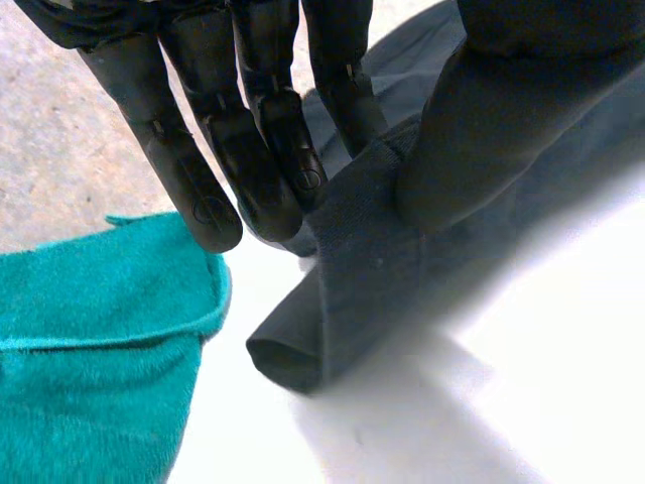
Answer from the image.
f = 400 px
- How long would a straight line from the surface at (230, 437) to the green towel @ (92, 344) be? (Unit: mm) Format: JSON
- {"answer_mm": 106}
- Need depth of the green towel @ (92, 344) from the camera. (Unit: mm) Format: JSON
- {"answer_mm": 242}
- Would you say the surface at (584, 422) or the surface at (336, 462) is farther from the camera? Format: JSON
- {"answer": "surface at (336, 462)"}
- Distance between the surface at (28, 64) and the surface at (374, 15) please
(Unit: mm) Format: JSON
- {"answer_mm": 538}
